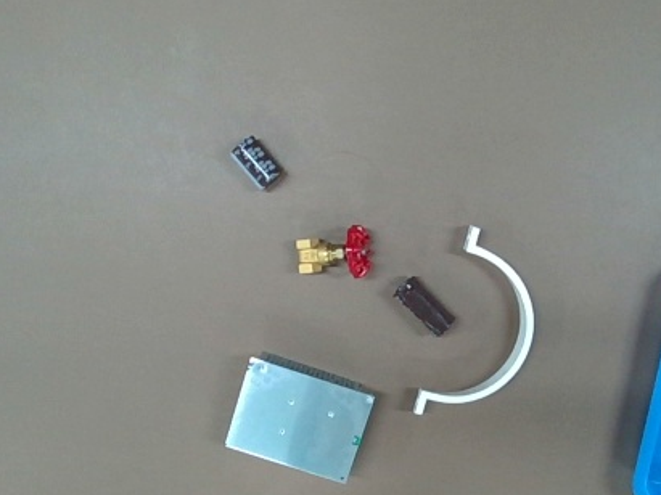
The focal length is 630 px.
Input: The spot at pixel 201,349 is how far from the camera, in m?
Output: Approx. 0.657 metres
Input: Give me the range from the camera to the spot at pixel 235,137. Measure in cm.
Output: Approx. 64.5 centimetres
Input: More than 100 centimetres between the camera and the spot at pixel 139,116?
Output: No
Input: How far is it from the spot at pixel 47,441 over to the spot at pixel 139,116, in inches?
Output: Approx. 14.3 inches
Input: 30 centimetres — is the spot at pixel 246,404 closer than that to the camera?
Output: No
